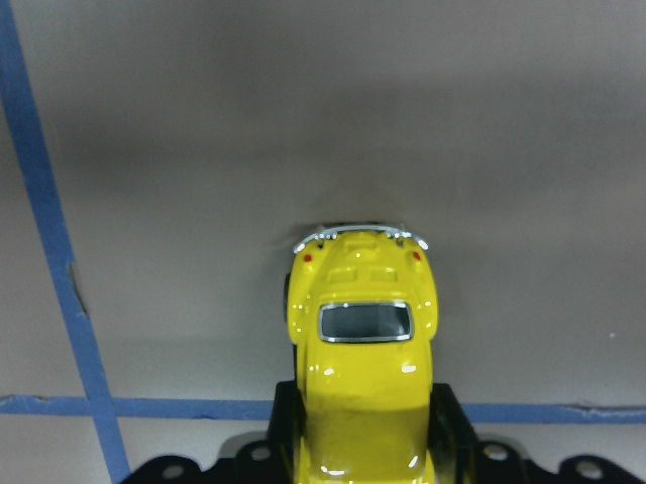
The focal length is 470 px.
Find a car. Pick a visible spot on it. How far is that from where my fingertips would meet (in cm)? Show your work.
Where the fingertips would meet: at (361, 411), depth ≈ 16.0 cm
Car: at (359, 289), depth ≈ 13.6 cm
Ahead = object depth - fingertip depth = 13.6 - 16.0 = -2.4 cm
Right of the fingertips ≈ -0.2 cm
Down from the fingertips ≈ -4.4 cm
Straight-line distance = √(ahead² + right² + down²) = √((-2.4)² + (-0.2)² + (-4.4)²) = 5.0 cm
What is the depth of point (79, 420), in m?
0.192
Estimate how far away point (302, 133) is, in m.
0.140
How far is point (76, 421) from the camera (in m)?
0.192
